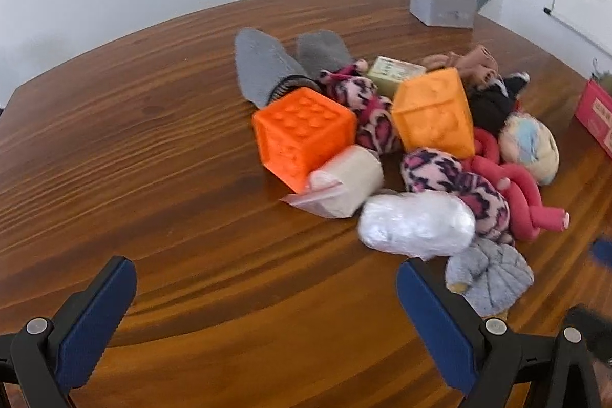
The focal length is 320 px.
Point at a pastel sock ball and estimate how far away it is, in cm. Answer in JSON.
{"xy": [528, 147], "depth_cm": 17.9}
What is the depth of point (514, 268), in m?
0.127
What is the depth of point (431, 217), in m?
0.148
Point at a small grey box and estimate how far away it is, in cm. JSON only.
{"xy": [441, 4], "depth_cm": 41.0}
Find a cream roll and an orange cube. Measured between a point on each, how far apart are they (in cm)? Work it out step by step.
Cream roll: pixel (349, 181), depth ~ 18.7 cm
Orange cube: pixel (303, 135), depth ~ 20.0 cm
Offset across the image ~ 3.9 cm
Depth offset = 20.0 - 18.7 = 1.3 cm
Straight-line distance = sqrt(offset across the image**2 + depth offset**2) = sqrt(3.9**2 + 1.3**2) = 4.1 cm
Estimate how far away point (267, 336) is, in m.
0.161
